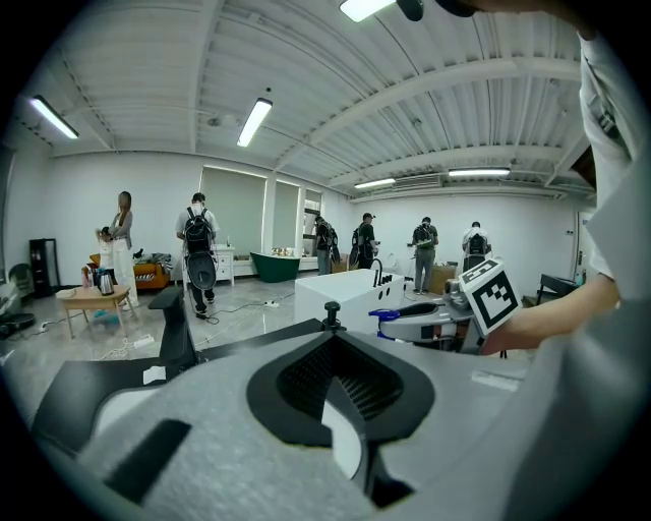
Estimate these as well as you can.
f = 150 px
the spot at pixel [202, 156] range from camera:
2431 mm
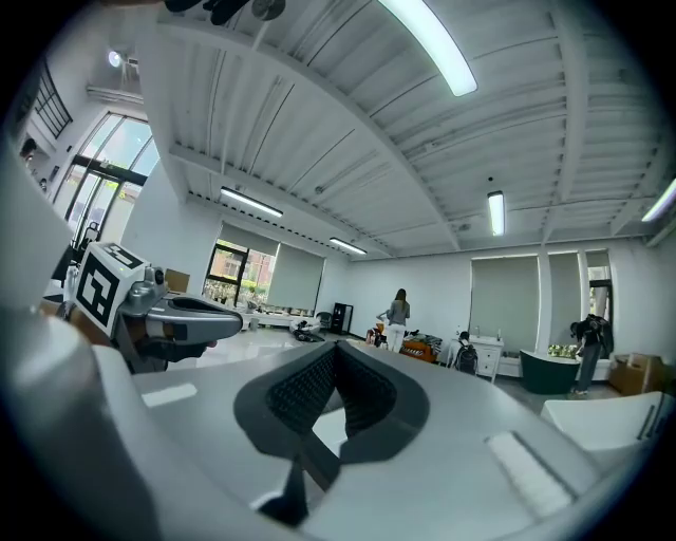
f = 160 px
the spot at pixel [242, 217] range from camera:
3887 mm
